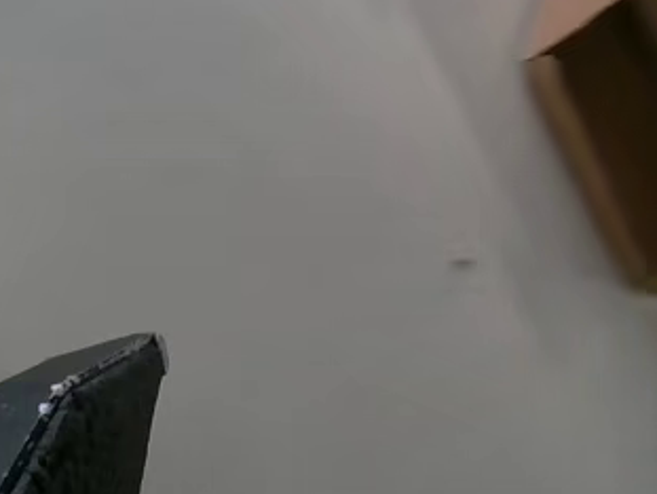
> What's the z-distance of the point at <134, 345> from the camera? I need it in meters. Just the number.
0.090
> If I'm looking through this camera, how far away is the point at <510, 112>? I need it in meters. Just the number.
0.179
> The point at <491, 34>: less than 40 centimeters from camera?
yes
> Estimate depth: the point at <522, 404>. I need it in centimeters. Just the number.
15.1
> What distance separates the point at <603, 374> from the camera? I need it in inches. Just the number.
6.5
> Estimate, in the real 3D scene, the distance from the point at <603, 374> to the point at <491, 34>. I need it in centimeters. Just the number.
7.6
